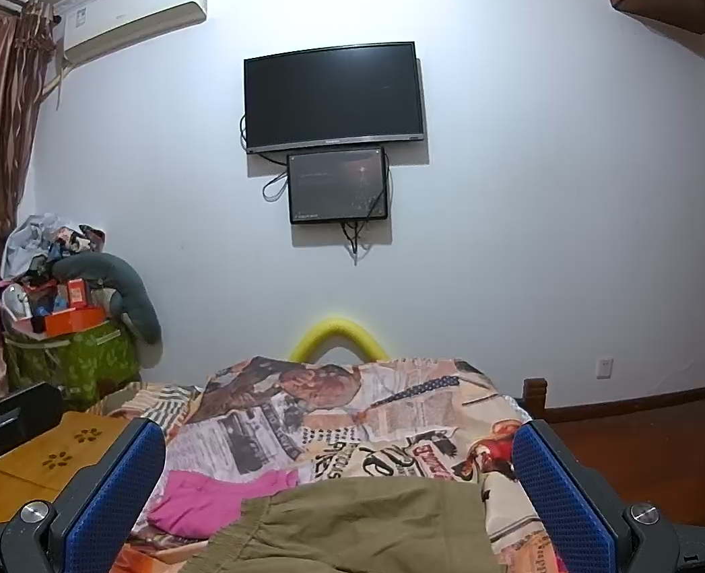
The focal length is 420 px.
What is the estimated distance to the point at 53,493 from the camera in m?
0.593

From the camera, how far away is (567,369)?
173.0cm

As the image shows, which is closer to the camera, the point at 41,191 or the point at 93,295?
the point at 93,295

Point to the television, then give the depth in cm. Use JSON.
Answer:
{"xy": [334, 95], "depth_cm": 155.4}

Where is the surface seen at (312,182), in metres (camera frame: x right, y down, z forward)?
(-0.158, -0.414, 1.609)

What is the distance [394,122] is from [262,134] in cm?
53.4

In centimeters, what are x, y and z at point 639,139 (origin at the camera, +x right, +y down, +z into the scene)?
(135.3, -70.9, 153.1)

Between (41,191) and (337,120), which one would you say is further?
(41,191)

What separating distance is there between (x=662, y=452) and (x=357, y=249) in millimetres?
1664

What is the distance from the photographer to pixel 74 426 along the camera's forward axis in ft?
2.893

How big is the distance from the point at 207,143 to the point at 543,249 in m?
1.532

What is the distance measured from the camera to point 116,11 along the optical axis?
1476 mm

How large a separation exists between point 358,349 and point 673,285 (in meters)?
1.608

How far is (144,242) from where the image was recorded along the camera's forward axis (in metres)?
1.774

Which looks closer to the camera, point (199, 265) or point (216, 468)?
point (216, 468)

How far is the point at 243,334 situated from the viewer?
1798mm

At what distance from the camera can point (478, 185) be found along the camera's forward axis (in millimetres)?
1634

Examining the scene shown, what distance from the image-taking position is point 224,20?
1595 millimetres
